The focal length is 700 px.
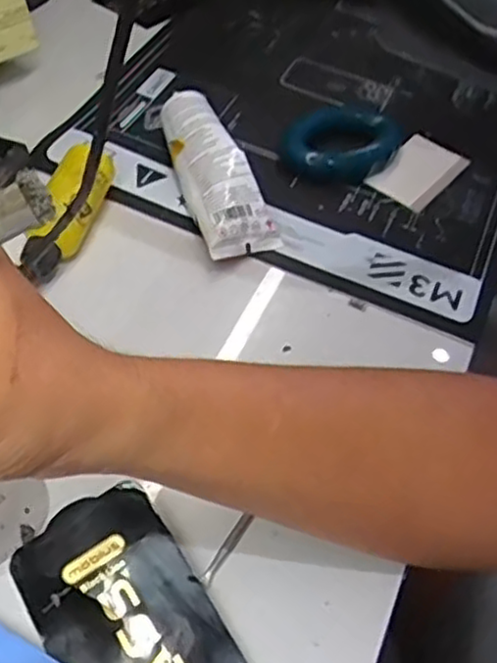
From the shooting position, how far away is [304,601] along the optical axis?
0.346m

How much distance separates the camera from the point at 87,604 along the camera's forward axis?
331 mm

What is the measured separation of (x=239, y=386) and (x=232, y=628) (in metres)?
0.125

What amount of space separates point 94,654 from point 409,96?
0.518 m

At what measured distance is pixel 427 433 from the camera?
306 mm

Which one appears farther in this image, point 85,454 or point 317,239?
point 317,239

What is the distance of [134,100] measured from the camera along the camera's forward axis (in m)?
0.574

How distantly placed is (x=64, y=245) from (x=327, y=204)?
0.646 feet

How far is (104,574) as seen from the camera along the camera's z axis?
33.8 cm

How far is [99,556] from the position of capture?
0.340 m

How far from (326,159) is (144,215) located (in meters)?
0.147

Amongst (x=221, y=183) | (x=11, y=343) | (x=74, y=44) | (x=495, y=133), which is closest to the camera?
(x=11, y=343)

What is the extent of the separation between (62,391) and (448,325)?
0.973ft

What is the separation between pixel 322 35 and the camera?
695 millimetres

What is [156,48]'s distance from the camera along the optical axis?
0.619 m

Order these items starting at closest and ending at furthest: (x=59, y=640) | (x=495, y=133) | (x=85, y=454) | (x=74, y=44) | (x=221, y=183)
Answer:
(x=85, y=454) < (x=59, y=640) < (x=221, y=183) < (x=74, y=44) < (x=495, y=133)

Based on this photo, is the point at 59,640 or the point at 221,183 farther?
the point at 221,183

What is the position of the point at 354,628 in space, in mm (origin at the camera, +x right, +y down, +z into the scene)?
(51, 143, 343)

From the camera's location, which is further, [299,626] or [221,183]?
[221,183]

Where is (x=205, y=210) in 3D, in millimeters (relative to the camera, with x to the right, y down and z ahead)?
(-29, -82, 469)

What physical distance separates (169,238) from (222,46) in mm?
239

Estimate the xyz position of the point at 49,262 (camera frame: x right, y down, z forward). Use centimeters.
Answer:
(-12.4, -4.3, 43.3)

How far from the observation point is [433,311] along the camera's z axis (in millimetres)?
468
